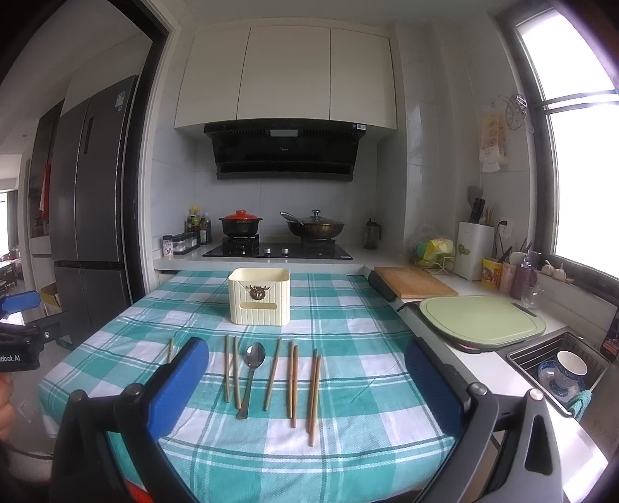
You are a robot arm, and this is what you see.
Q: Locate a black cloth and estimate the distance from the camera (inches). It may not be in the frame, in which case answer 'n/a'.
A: n/a
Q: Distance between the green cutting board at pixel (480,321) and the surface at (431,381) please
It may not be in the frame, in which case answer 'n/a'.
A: It's about 21.6 inches.
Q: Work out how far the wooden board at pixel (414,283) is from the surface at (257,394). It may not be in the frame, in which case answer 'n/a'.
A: That's roughly 24.2 inches.
